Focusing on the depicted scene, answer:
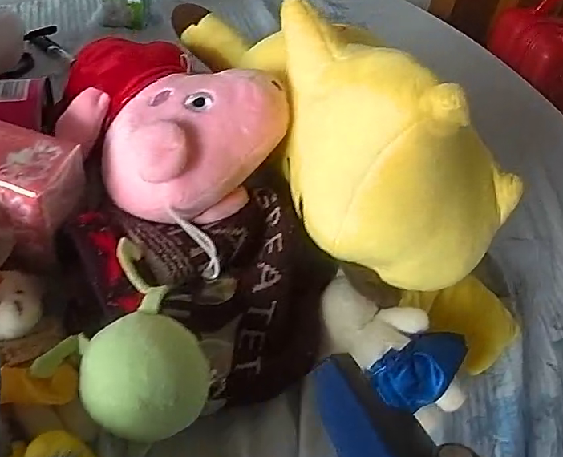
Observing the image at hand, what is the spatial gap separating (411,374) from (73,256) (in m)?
0.209

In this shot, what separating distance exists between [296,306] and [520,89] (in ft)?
1.695

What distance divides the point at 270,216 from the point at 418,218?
98 mm

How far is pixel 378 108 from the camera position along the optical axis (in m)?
0.220

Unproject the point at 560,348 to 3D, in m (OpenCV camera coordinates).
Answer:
(0.241, 0.096, 0.358)

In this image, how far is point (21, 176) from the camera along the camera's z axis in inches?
9.36

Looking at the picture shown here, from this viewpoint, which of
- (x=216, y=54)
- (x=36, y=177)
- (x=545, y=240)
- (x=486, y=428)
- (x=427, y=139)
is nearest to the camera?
(x=427, y=139)

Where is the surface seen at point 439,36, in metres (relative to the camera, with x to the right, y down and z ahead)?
(0.236, -0.264, 0.640)

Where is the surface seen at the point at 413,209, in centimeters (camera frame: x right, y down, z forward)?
(6.5, -0.9, 23.5)

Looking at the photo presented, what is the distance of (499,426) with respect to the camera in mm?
306

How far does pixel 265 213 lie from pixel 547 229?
1.024ft

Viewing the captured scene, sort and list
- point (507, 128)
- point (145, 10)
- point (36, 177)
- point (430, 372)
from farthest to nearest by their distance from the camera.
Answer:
point (507, 128), point (145, 10), point (430, 372), point (36, 177)

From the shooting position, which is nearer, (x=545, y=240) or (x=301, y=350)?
(x=301, y=350)

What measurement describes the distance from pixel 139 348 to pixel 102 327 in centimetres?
4.1

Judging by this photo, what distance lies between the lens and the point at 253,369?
26.6 centimetres

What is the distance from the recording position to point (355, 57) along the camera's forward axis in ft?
0.798

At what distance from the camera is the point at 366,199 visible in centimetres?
23.7

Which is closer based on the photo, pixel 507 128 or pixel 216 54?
pixel 216 54

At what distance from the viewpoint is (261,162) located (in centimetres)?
28.1

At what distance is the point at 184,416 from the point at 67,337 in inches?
3.21

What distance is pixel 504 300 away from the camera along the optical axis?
0.366 m

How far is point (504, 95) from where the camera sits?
581mm

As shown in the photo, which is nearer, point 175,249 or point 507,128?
point 175,249
